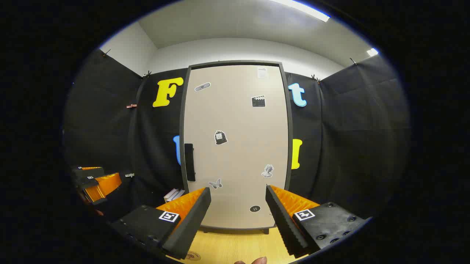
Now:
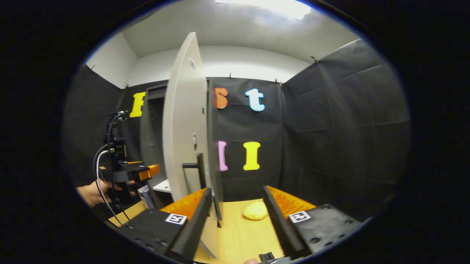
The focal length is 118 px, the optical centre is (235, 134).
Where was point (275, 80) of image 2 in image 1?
[312, 77]
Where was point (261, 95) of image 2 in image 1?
[302, 90]
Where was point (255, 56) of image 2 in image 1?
[289, 51]
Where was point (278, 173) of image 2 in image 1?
[314, 172]
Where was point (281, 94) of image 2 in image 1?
[319, 91]
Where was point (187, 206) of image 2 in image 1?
on the gripper
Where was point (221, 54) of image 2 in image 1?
[256, 47]
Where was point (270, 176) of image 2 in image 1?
[307, 174]
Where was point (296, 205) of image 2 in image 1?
on the gripper
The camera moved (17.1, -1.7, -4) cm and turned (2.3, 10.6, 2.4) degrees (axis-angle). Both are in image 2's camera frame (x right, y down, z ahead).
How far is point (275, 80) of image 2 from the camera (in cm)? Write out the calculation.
Match in image 1: (312, 77)
Lens distortion: too large to triangulate
Depth by eye ≈ 110.3 cm
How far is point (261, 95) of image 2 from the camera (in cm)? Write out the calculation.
Match in image 1: (302, 90)
Lens distortion: too large to triangulate
Depth by eye ≈ 101.8 cm
